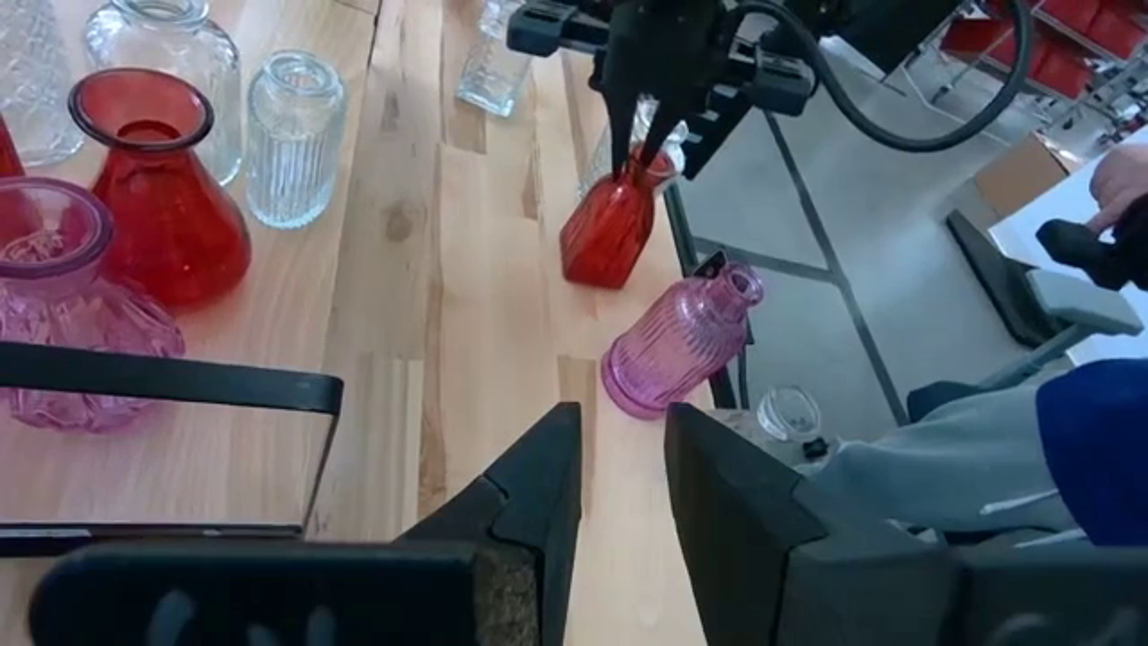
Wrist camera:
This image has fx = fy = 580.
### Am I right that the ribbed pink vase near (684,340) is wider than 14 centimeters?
no

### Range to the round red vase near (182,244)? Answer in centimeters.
25.4 centimeters

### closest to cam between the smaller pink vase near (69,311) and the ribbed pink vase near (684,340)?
the smaller pink vase

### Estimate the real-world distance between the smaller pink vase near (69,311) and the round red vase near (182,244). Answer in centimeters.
7.5 centimeters

